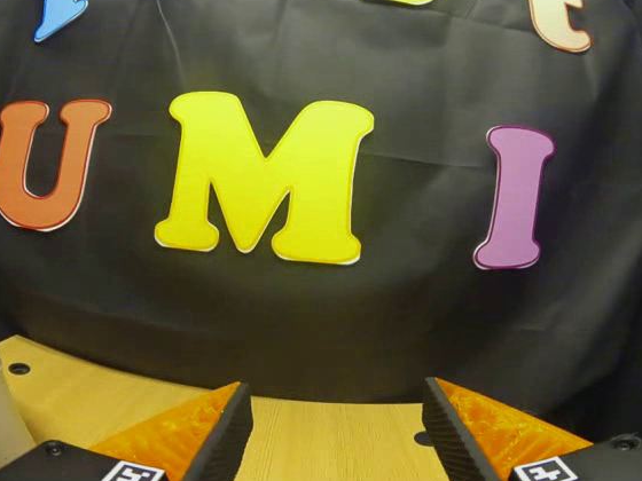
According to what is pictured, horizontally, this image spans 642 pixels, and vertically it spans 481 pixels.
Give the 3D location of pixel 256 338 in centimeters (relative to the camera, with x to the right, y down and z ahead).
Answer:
(-12.3, 20.9, 66.3)

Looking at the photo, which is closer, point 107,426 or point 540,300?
point 107,426

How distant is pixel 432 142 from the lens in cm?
61.4

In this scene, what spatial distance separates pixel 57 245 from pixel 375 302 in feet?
2.130

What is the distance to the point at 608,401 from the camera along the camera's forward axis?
2.067 feet

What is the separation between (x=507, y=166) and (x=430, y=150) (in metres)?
0.154

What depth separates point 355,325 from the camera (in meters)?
0.656

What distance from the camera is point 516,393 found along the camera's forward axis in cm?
69.0

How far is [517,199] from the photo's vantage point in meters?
0.615

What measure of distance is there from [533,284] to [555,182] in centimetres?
23.6

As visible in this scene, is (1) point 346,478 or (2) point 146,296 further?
(2) point 146,296

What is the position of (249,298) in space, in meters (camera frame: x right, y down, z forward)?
(-0.128, 0.117, 0.640)

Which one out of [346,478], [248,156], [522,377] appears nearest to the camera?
[346,478]

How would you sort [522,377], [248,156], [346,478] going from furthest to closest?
[522,377] → [248,156] → [346,478]

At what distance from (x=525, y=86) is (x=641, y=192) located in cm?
38.4

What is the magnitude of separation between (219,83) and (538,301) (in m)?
0.792

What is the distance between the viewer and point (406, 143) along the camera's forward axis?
24.15 inches

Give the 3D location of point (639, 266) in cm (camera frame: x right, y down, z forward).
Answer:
(71.5, 7.7, 59.8)

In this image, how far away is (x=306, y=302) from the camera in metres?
0.641

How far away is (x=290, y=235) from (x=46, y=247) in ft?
1.735

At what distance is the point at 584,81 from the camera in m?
0.572

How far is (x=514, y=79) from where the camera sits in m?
0.604
